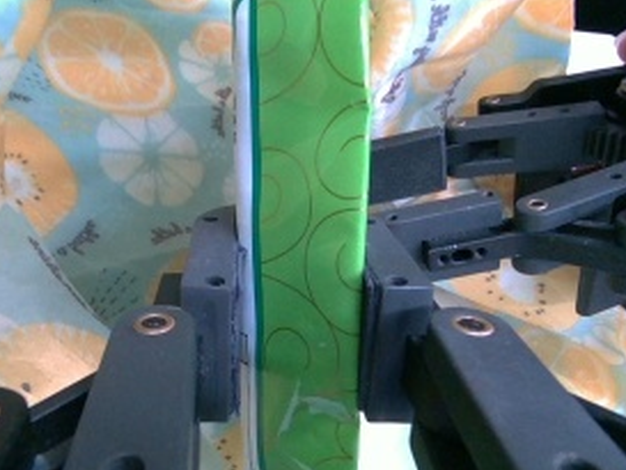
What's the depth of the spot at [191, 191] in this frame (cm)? 18.3 centimetres from the camera.
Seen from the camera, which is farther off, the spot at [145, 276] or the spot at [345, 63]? The farther one is the spot at [145, 276].
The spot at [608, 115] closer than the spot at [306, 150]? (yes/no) no
